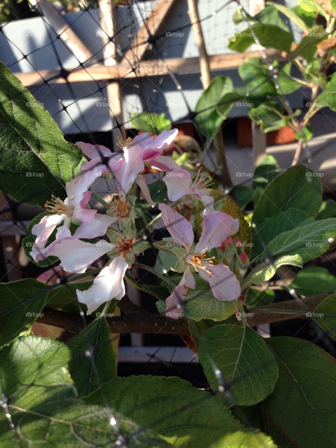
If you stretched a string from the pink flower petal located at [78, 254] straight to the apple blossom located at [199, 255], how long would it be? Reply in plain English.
They're about 5.9 centimeters apart.
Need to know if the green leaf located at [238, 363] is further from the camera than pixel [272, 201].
No
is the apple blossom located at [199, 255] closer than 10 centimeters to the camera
No
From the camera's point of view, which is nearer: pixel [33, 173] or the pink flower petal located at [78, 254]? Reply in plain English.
Pretty sure it's the pink flower petal located at [78, 254].
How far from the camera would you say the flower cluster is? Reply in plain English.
Approximately 29.5 centimeters.
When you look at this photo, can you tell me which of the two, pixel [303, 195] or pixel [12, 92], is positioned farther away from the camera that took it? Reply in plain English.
It's pixel [303, 195].
